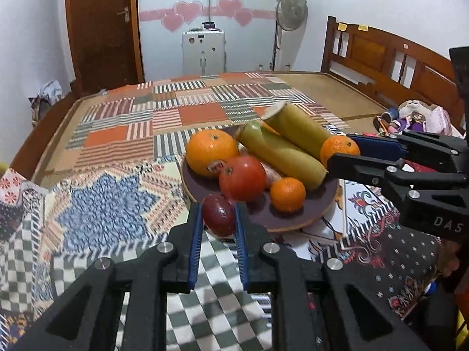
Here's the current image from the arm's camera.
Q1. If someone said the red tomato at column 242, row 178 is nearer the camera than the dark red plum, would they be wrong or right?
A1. wrong

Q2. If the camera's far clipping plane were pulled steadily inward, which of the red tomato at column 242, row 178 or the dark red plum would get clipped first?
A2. the red tomato

